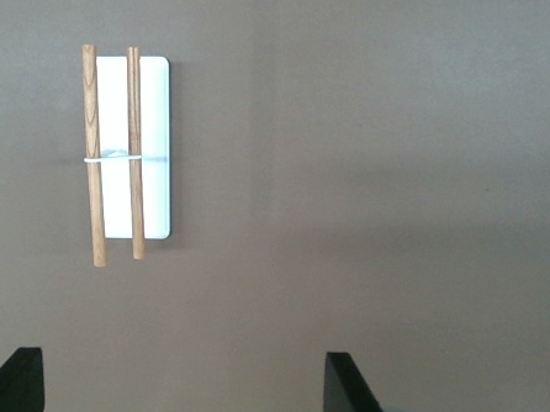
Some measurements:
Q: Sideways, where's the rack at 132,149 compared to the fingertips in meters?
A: left by 0.085
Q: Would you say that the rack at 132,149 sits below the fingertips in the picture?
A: No.
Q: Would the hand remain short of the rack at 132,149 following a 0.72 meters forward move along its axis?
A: No.
